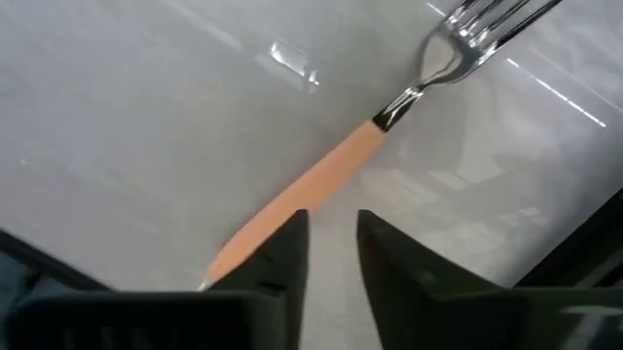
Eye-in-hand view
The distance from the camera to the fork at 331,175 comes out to 15.1 cm.
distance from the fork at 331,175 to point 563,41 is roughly 10.8 cm
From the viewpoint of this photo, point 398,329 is 7.1 cm away.
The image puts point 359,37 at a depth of 13.2 cm.
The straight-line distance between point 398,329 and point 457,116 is 10.2 cm.
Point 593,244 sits 14.9 cm from the camera.
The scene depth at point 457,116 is 13.9 cm.
